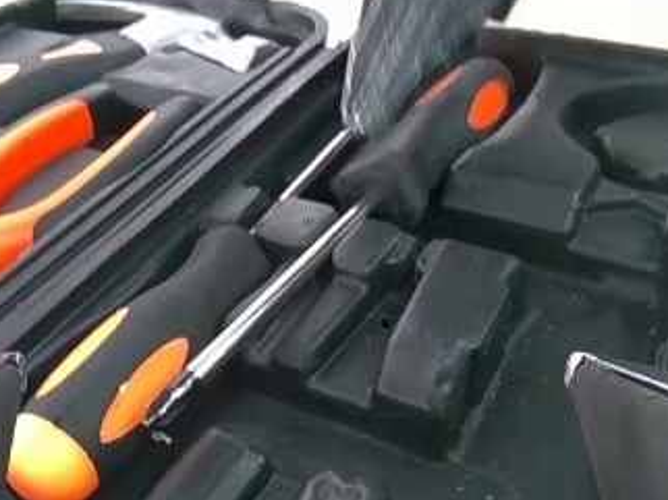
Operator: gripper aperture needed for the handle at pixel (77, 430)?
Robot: 2.0 cm
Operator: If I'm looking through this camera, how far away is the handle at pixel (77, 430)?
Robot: 16.7 cm
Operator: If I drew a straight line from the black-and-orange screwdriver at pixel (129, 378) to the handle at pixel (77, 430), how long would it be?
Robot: 1.6 cm
